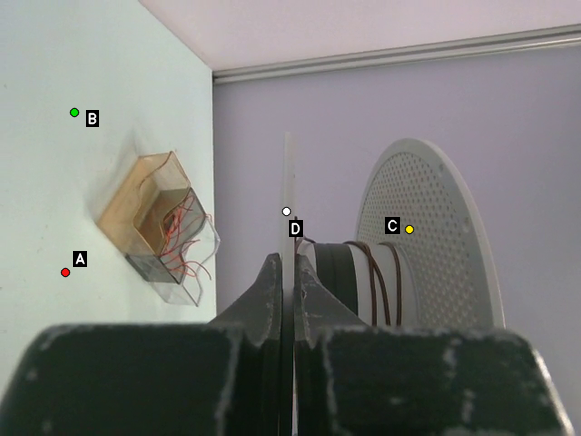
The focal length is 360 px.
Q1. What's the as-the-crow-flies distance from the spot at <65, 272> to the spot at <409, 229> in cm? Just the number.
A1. 45

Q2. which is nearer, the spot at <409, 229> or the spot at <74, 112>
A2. spot at <409, 229>

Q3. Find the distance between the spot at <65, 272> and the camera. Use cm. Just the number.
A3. 45

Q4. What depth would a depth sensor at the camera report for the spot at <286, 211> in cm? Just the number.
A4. 13

